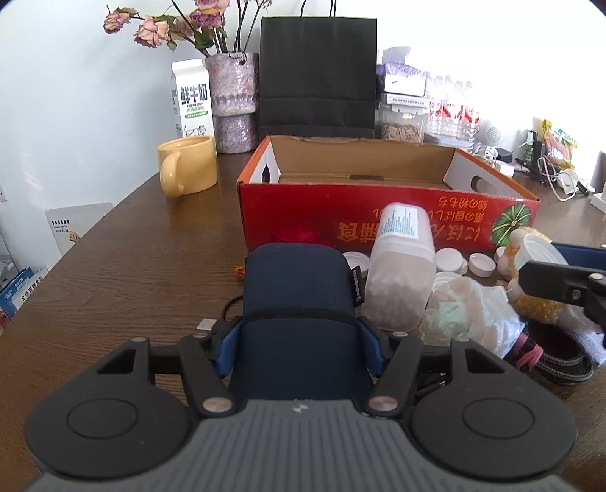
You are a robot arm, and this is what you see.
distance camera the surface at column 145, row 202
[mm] Somewhere near 389 millimeters.
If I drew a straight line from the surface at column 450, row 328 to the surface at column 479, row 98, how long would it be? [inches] I'd say 30.5 inches.
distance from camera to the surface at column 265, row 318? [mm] Estimated at 128 millimeters.
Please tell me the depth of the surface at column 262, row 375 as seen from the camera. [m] 0.108 meters.
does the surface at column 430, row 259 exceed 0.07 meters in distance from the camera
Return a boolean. true
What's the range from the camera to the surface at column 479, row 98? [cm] It's 58.7 centimeters away.
